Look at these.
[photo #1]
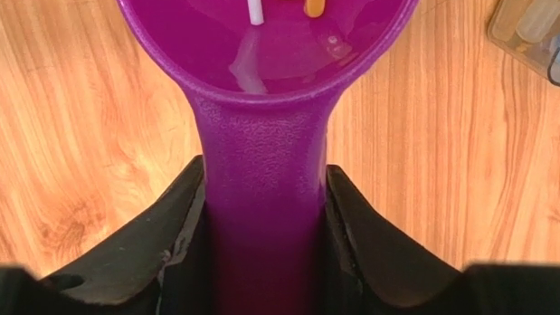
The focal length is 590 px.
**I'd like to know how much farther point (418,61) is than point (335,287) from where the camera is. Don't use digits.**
nine inches

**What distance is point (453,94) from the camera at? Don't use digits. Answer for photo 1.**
thirteen inches

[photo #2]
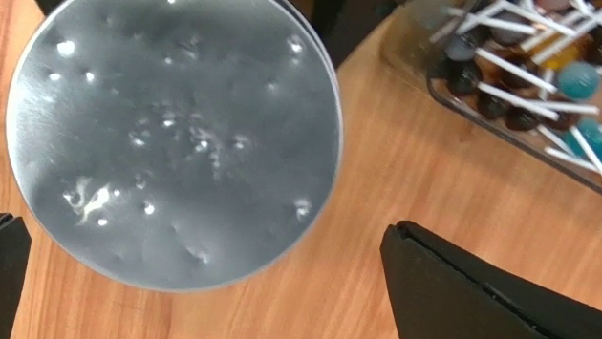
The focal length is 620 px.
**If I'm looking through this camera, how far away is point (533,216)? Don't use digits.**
eleven inches

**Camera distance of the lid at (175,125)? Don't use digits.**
six inches

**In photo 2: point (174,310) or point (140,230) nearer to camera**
point (140,230)

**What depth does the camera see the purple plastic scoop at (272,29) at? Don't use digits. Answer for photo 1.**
four inches

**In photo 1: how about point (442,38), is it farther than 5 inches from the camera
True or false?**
true

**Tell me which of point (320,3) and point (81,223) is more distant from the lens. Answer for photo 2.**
point (320,3)

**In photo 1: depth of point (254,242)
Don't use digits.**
four inches

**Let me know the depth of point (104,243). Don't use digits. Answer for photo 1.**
four inches

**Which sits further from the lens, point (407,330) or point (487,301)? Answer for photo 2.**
point (407,330)

